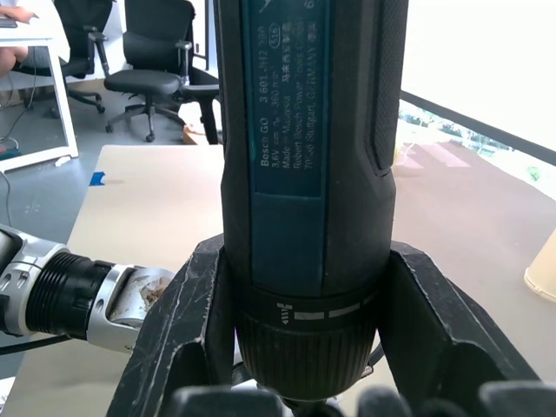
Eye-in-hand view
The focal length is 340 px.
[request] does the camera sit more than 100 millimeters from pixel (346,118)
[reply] no
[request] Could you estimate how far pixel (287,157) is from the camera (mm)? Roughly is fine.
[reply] 63 millimeters
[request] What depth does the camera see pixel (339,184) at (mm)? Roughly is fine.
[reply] 63 millimeters
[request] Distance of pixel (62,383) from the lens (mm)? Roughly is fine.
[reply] 249 millimeters
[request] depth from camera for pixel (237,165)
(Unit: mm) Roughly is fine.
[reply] 67 millimeters
